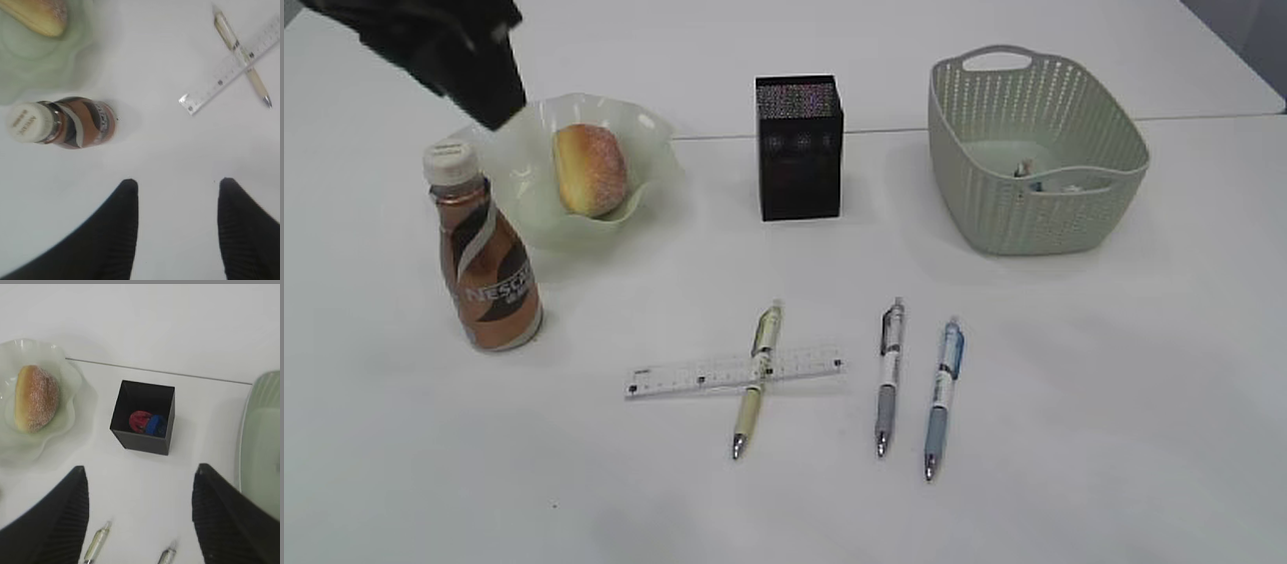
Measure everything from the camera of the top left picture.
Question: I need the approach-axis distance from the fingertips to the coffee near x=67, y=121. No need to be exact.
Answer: 15 cm.

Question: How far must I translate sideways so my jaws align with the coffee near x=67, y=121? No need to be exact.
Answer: 10 cm left.

